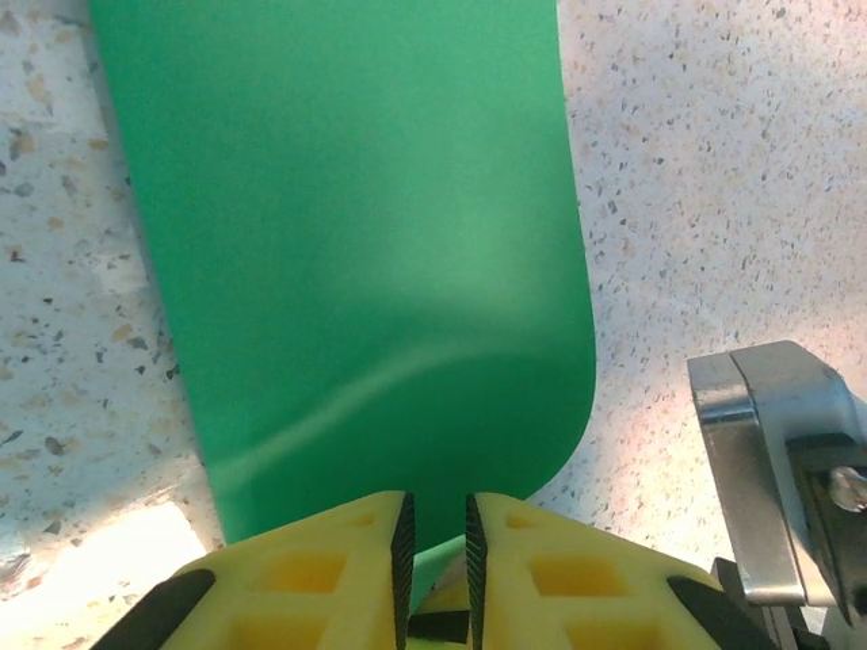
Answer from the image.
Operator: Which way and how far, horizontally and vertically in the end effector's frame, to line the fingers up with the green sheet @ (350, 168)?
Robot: 0.020 m to the left and 0.052 m up
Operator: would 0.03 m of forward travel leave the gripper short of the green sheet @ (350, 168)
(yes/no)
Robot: Yes
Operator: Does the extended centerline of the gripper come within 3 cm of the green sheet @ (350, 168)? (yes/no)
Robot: No
